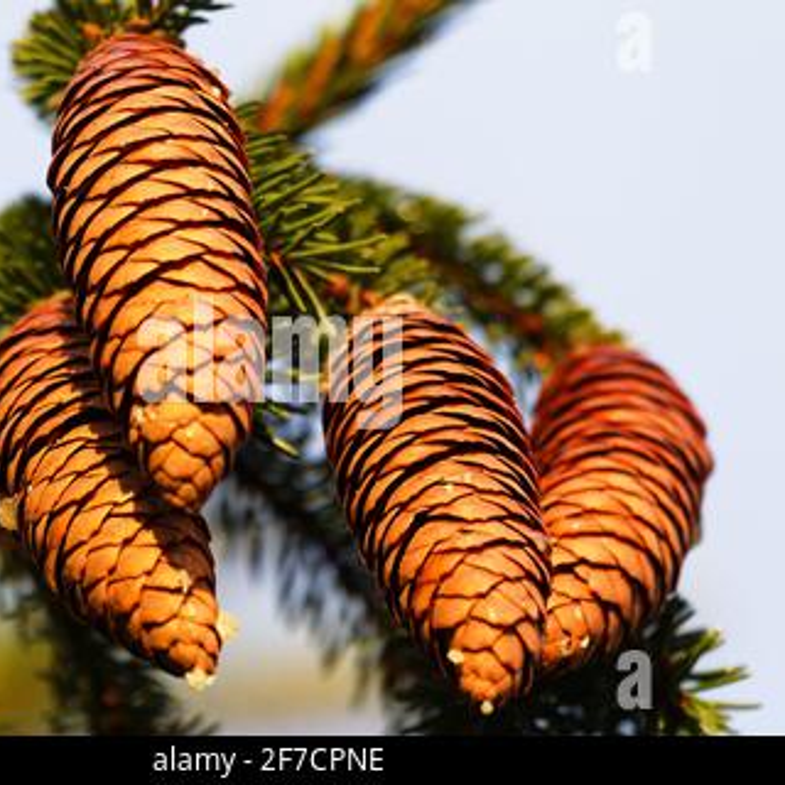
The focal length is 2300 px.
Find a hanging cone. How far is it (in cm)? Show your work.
Pixel: (163, 256)
Endpoints: (128, 35), (197, 506)
Size in pixels = sqrt((197 - 128)^2 + (506 - 35)^2) = 476 px
Real size: about 10.0 cm
Distance from the camera = focal length * real size / size in pixels = 2300 * 10.0 / 476 = 48.3 cm
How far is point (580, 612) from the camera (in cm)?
50.2
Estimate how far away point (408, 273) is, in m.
0.592
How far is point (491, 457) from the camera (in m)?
0.498
